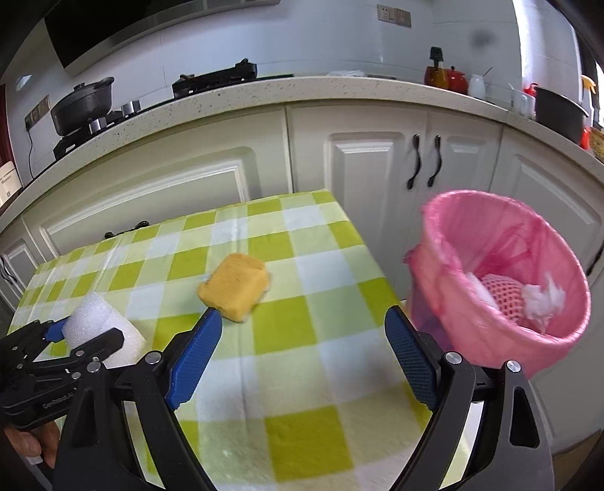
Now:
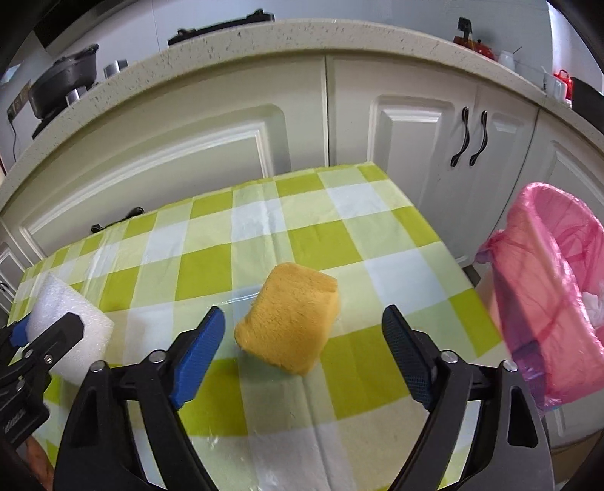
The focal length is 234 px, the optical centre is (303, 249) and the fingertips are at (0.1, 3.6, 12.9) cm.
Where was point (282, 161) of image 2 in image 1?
[255, 190]
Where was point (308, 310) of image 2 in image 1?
[242, 277]
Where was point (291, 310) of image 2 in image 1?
[232, 277]
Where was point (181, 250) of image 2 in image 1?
[174, 250]
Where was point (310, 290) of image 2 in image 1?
[246, 267]
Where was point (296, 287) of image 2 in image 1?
[238, 265]
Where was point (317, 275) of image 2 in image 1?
[252, 259]
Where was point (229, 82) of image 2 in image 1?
[214, 129]
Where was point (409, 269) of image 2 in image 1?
[329, 263]
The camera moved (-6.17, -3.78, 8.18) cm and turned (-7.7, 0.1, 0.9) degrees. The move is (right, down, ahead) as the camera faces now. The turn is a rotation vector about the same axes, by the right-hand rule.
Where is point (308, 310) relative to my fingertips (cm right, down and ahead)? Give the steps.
Same point in image 1: (242, 277)
Lens distortion: small
Corrected for the turn = (242, 277) rotated by (7.7, -0.1, -0.9) degrees = (242, 246)
Parallax in x = 242 - 308 = -66 px
Pixels from centre = 242 - 303 = -61 px
Depth = (focal length * move right - pixels from centre * move ahead) / parallax = (234 * (-6.17) - (-61) * 8.18) / (-66) = (-1443.78 - (-498.98)) / (-66) = -944.8 / (-66) = 14.3 cm
Right of the camera = (x - centre x) * depth / focal length = (308 - 303) * 14.3 / 234 = 0.3 cm
Down from the camera = (y - centre y) * depth / focal length = (310 - 249) * 14.3 / 234 = 3.7 cm
From the fingertips = (right, down, depth) - fingertips = (0.3, 3.7, 14.3) - (0.1, 3.6, 12.9) = (0.2, 0.1, 1.4) cm
Between the fingers? maybe
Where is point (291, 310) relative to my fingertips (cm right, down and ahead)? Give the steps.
Same point in image 1: (232, 277)
Lens distortion: small
Corrected for the turn = (232, 277) rotated by (7.7, -0.1, -0.9) degrees = (232, 247)
Parallax in y = 247 - 310 = -63 px
Pixels from centre = 247 - 249 = -2 px
Depth = (focal length * move down - pixels from centre * move ahead) / parallax = (234 * (-3.78) - (-2) * 8.18) / (-63) = (-884.52 - (-16.36)) / (-63) = -868.16 / (-63) = 13.8 cm
Right of the camera = (x - centre x) * depth / focal length = (291 - 303) * 13.8 / 234 = -0.7 cm
Down from the camera = (y - centre y) * depth / focal length = (310 - 249) * 13.8 / 234 = 3.6 cm
From the fingertips = (right, down, depth) - fingertips = (-0.7, 3.6, 13.8) - (0.1, 3.6, 12.9) = (-0.8, 0.0, 0.9) cm
Between the fingers? maybe
